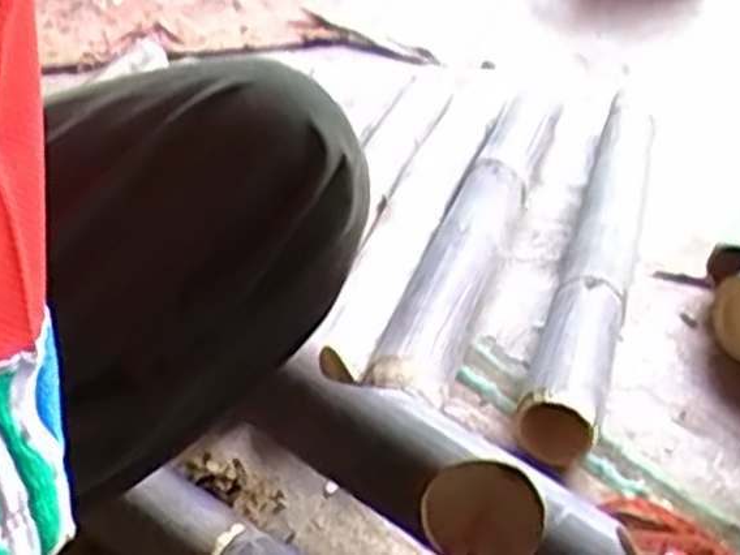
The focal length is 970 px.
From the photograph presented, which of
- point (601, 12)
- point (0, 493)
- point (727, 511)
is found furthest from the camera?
point (601, 12)

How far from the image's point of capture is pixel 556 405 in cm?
65.3

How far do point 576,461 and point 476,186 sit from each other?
13.06 inches

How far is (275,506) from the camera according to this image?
25.73 inches

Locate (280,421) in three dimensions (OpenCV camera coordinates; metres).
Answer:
(-0.058, 0.093, 0.623)

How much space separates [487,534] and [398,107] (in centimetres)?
66.6

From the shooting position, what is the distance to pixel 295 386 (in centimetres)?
60.2

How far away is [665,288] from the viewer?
2.856ft

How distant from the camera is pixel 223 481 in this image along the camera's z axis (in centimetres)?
66.0

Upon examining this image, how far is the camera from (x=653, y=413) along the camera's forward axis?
2.472ft

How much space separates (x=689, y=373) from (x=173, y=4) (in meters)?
1.051

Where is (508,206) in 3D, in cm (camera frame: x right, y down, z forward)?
(13.0, -6.7, 91.4)

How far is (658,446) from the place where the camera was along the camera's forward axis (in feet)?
2.365

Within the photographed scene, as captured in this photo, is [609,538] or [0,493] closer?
[0,493]

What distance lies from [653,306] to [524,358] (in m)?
0.136

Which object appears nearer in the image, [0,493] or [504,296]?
[0,493]

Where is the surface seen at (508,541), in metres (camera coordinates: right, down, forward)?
(0.080, 0.151, 0.557)

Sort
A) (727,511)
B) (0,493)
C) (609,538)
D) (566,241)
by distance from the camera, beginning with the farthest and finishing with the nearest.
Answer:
(566,241), (727,511), (609,538), (0,493)

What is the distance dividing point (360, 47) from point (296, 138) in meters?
0.957

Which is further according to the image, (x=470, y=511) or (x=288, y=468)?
(x=288, y=468)

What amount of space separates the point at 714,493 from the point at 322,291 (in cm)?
38.9

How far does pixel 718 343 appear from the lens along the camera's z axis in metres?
0.803

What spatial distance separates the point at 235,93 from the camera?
1.228 ft
